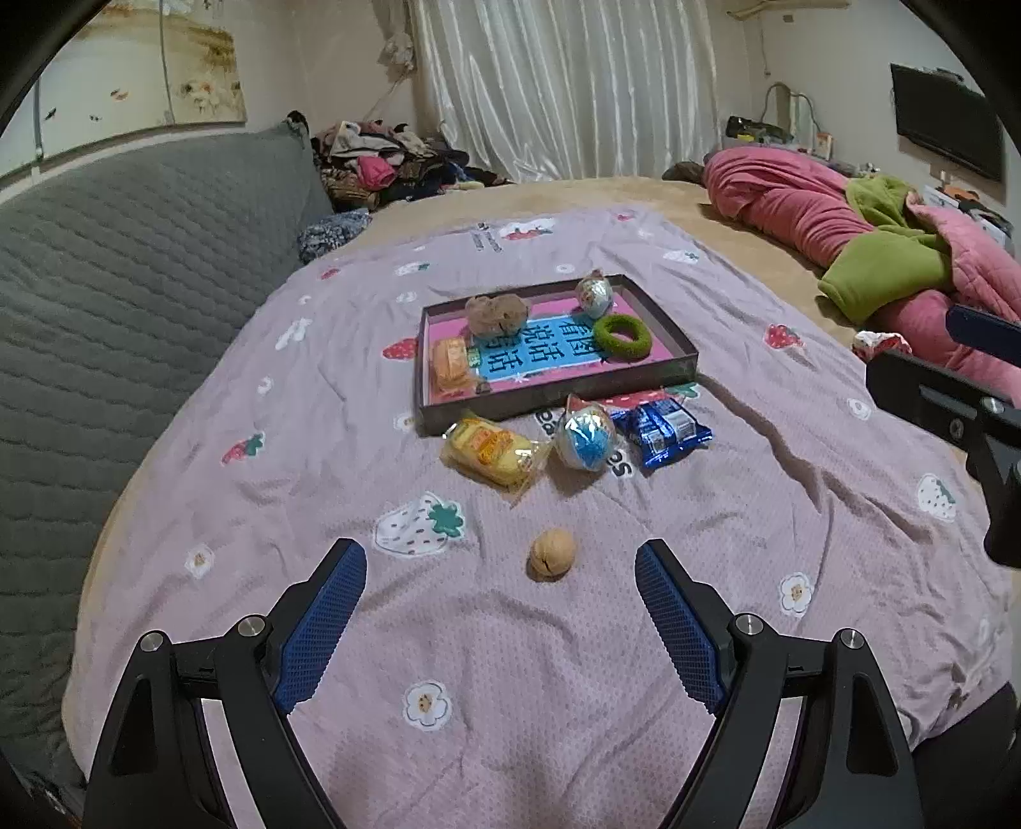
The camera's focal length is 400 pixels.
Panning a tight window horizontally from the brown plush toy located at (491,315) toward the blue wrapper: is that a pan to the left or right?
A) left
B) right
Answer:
B
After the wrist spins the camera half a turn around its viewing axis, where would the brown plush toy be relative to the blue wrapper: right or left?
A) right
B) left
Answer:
A
